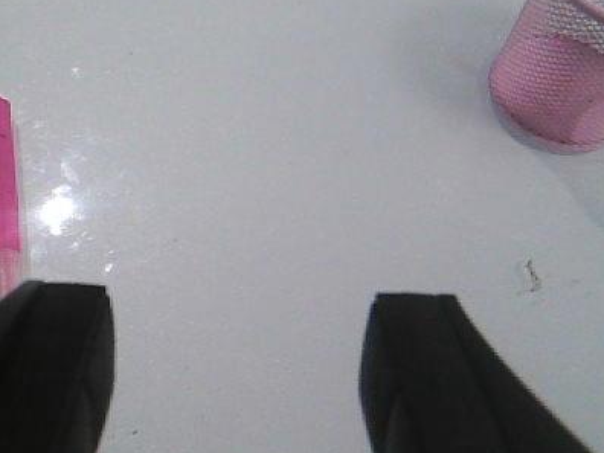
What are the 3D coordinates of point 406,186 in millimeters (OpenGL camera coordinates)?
(54, 21, -395)

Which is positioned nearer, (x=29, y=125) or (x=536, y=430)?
(x=536, y=430)

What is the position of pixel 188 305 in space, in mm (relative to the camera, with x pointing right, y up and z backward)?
(-54, -38, -355)

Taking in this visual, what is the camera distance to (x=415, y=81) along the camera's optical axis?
0.429 metres

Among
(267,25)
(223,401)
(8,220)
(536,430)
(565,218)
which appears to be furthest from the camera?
(267,25)

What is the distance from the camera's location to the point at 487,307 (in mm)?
367

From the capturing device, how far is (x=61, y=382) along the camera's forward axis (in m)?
0.091

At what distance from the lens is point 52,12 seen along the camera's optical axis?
437 mm

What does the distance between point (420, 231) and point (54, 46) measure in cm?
23.4

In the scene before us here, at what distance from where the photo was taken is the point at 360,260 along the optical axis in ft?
1.224

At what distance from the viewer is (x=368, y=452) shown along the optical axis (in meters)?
0.328

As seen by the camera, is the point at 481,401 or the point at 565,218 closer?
the point at 481,401

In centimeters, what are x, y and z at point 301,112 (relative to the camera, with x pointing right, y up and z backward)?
(0.0, 6.4, -41.4)

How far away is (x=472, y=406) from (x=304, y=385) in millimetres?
258

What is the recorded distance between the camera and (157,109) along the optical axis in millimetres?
408

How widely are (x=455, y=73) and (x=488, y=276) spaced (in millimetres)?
126

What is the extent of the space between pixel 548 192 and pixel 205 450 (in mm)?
216

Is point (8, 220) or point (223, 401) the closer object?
point (223, 401)

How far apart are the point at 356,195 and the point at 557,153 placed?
0.370 feet

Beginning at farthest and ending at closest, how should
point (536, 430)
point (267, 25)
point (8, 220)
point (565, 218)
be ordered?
point (267, 25)
point (565, 218)
point (8, 220)
point (536, 430)

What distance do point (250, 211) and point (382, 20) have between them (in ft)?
0.507

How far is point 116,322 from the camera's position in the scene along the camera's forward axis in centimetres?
34.8

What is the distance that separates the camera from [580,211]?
395 mm
